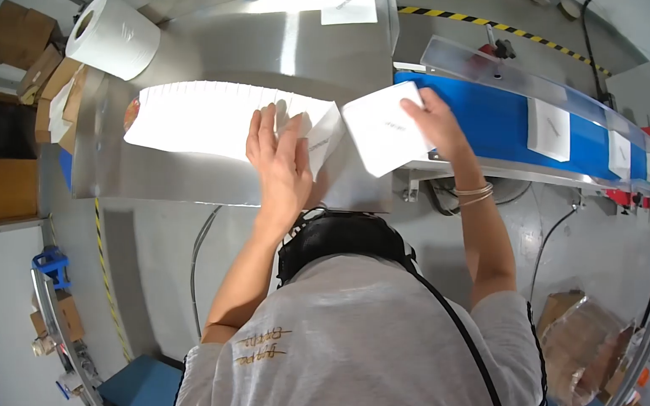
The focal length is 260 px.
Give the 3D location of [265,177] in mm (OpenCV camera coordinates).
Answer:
(-72, -31, 309)

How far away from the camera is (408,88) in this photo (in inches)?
13.67

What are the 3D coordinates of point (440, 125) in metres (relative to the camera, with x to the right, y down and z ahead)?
(0.171, -0.116, 0.347)

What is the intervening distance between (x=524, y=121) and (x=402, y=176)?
2.844 ft

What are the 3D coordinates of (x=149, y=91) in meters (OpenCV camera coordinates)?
(-0.330, -0.209, 0.371)

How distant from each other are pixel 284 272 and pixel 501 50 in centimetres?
58.4

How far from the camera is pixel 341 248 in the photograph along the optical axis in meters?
0.448

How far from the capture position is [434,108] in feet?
1.159

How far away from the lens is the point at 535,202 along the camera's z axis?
1.183 m

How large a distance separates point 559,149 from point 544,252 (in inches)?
51.20

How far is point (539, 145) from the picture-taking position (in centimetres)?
39.4

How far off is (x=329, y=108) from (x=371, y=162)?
0.120 meters

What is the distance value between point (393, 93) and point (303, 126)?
0.145m

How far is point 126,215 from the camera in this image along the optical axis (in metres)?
1.454

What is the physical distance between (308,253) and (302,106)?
0.245 meters

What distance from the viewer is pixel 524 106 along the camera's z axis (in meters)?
0.408

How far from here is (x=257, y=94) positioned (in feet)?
1.143

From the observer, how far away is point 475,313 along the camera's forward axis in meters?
0.262
